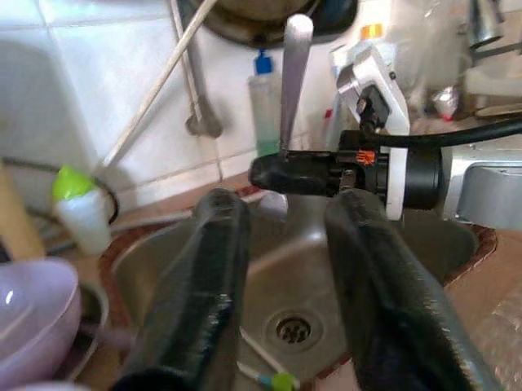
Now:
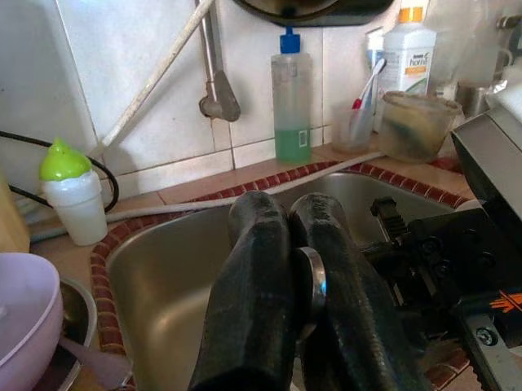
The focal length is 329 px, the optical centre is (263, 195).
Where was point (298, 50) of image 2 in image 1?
[270, 71]
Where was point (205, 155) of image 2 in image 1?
[195, 169]
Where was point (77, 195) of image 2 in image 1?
[84, 211]
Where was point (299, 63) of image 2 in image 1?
[272, 82]
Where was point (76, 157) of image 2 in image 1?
[80, 179]
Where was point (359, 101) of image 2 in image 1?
[330, 111]
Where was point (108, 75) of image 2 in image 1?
[104, 105]
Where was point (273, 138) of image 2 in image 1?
[255, 149]
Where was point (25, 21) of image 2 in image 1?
[32, 66]
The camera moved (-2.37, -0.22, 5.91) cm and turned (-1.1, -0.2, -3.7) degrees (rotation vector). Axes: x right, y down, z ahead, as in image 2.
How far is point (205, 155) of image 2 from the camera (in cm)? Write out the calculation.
In image 1: (195, 169)
Lens distortion: small
Without the rotation = (195, 169) rotated by (1.1, 0.2, 3.7) degrees = (198, 158)
Parallax in x = 198 - 205 = -7 px, too small to triangulate
Estimated depth ≈ 52.2 cm
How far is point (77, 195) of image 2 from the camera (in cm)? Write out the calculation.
In image 1: (84, 211)
Lens distortion: small
Without the rotation = (84, 211) rotated by (1.1, 0.2, 3.7) degrees = (85, 193)
Parallax in x = 85 - 77 = 8 px, too small to triangulate
Estimated depth ≈ 34.1 cm
